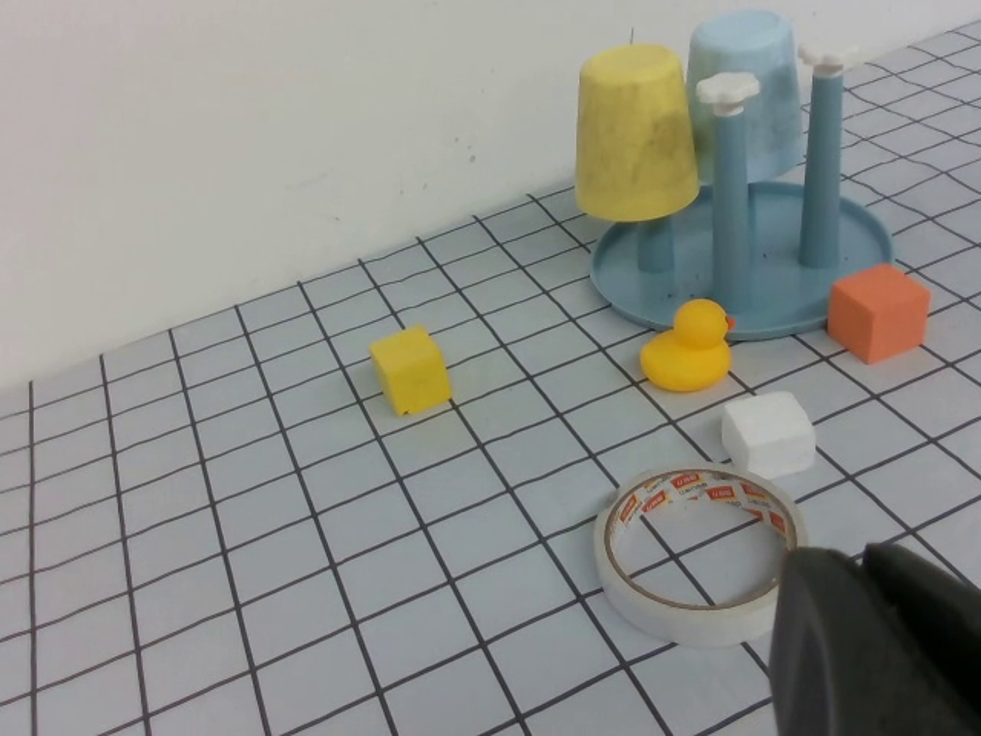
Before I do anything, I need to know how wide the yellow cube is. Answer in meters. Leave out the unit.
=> 0.037
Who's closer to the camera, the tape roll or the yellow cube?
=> tape roll
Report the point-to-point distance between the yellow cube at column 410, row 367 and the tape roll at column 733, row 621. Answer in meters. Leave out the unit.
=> 0.231
